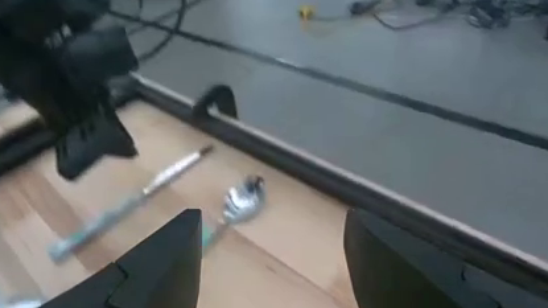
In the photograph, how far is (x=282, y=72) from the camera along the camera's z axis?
98.58 inches

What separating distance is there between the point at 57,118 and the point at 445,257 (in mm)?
378

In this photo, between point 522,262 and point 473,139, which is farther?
point 473,139

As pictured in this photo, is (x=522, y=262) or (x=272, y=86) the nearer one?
(x=522, y=262)

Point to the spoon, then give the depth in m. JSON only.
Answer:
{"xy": [238, 197], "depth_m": 0.458}

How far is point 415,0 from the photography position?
3.08 meters

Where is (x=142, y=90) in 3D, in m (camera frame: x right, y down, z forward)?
(-0.211, -0.101, 0.667)

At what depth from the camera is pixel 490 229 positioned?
1.51 meters

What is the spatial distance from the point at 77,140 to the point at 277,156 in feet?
0.77

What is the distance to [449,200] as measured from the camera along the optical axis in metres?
1.63

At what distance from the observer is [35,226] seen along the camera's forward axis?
0.47 meters

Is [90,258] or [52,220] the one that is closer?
[90,258]

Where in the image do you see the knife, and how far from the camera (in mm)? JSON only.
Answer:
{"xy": [132, 204], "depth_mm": 483}

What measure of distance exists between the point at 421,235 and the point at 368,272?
0.34m

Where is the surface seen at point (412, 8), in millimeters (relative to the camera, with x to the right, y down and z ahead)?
(923, -979, 2980)

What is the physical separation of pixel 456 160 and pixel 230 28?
1919 millimetres

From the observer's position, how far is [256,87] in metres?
2.40

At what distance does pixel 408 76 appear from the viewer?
232.8 centimetres

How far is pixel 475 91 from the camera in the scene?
2.15 meters
